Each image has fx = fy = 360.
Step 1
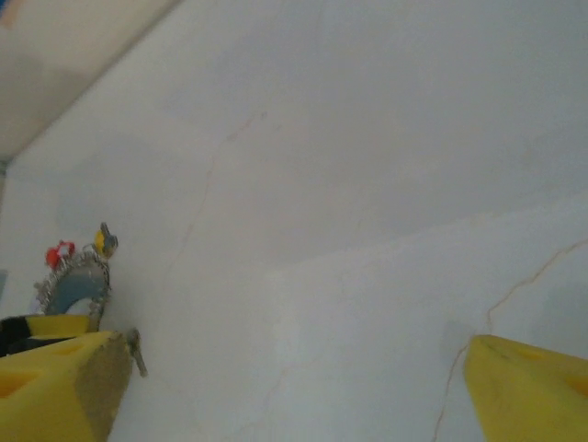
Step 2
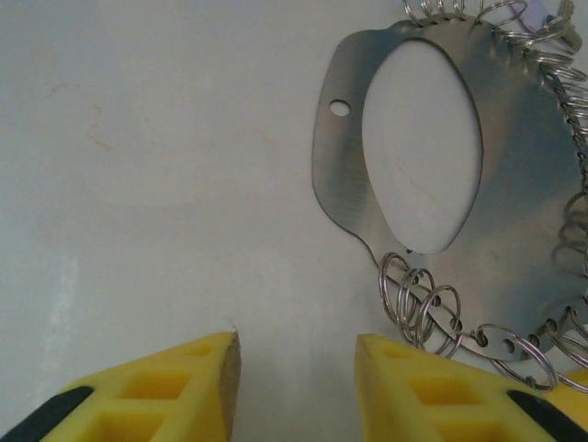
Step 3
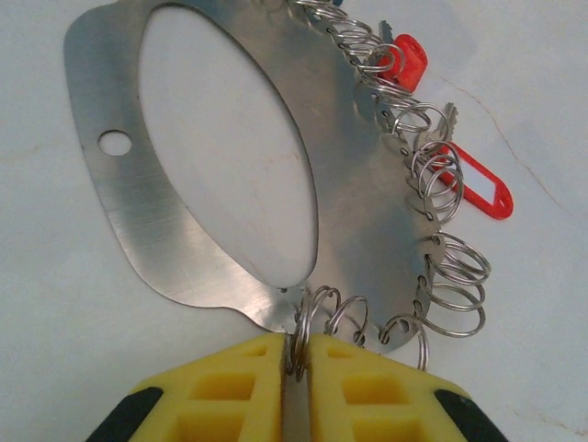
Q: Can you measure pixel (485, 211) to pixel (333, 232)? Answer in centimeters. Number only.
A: 8.1
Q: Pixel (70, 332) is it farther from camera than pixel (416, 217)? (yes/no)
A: no
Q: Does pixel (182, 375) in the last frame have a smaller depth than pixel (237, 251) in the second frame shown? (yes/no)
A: yes
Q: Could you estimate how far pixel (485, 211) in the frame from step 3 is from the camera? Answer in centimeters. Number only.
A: 16.1
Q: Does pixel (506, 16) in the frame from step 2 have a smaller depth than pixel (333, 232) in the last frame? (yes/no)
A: no
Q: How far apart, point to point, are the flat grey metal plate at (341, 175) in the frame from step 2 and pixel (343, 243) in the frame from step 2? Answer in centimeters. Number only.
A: 2.8
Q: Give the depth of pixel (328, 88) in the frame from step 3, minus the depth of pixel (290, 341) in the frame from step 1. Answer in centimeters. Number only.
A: -10.5
